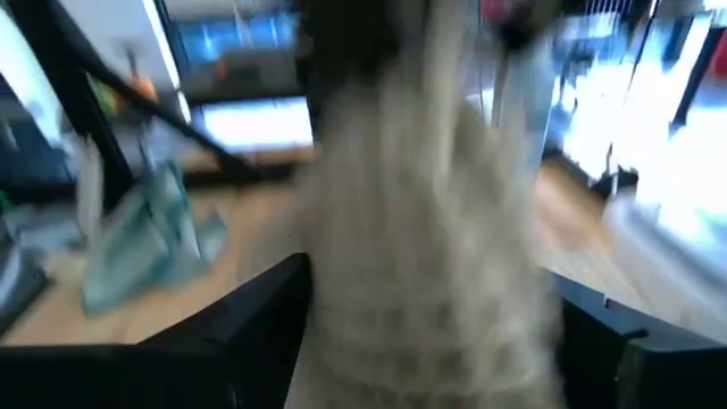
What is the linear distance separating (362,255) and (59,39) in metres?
0.60

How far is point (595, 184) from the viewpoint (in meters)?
0.54

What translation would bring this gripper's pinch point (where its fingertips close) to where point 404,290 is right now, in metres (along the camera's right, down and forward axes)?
(-0.003, -0.001, -0.033)

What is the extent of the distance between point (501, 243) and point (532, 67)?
411 mm

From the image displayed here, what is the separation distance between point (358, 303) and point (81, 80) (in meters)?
0.61

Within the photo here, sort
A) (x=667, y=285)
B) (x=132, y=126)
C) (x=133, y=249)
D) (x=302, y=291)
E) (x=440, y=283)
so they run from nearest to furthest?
(x=440, y=283), (x=302, y=291), (x=667, y=285), (x=133, y=249), (x=132, y=126)

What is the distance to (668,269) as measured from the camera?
0.41m

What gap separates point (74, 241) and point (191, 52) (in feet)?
9.95

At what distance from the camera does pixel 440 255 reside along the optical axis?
0.240ft

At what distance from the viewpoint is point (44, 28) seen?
0.46m

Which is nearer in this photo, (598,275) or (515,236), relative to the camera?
(515,236)

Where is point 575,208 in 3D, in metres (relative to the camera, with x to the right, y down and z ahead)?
(0.287, 0.004, 0.513)

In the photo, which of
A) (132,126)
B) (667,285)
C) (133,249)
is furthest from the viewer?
(132,126)

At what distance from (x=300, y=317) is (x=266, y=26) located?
10.869ft

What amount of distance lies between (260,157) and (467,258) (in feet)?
2.10

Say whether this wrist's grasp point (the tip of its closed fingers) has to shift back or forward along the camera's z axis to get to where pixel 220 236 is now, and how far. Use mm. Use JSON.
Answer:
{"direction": "forward", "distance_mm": 364}

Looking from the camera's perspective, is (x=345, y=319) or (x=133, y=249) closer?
(x=345, y=319)

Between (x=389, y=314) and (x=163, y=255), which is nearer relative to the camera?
(x=389, y=314)

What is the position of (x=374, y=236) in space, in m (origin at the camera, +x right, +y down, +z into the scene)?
(0.001, 0.007, 0.080)

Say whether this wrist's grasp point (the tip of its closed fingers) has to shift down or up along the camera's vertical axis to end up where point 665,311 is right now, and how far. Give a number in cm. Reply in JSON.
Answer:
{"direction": "down", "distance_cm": 8.7}

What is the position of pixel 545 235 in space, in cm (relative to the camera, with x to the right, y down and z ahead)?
(22.5, 3.9, 47.0)

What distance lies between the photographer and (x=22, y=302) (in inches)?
16.89

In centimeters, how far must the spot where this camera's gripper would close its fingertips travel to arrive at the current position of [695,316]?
39.9

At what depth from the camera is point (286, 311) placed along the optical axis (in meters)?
0.08

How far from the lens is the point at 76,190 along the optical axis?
0.62 meters

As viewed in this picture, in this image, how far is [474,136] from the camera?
0.254 feet

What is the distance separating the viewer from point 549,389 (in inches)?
2.84
